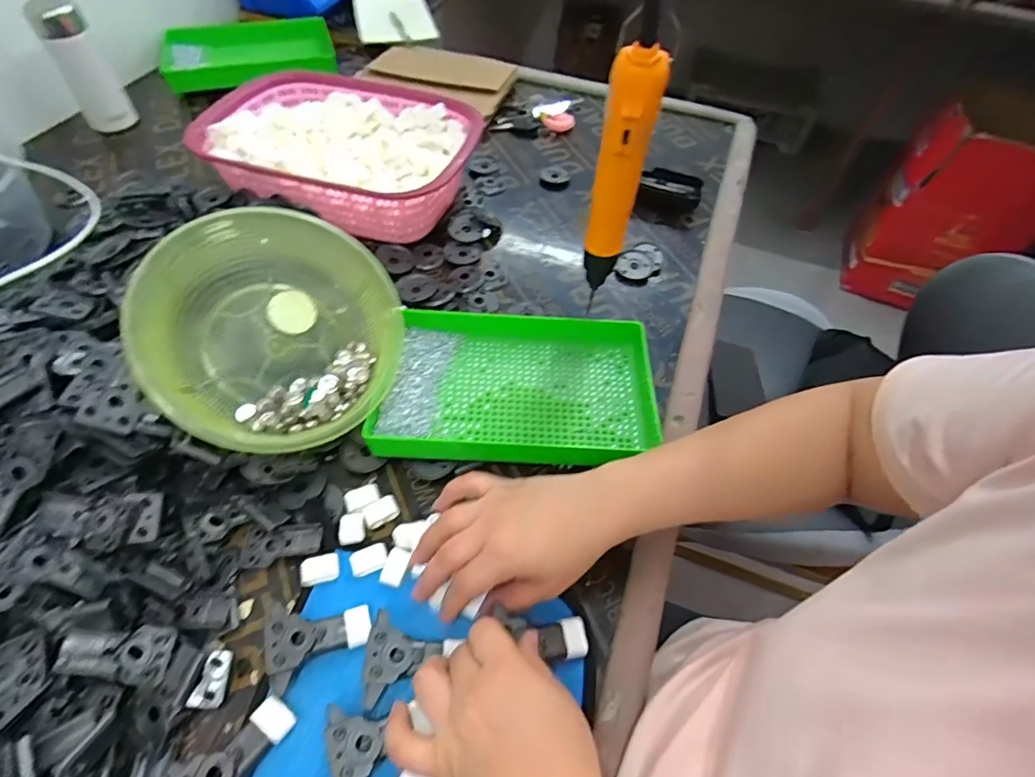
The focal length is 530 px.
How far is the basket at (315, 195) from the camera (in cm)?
64.3
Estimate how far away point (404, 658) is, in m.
0.341
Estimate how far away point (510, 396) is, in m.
0.469
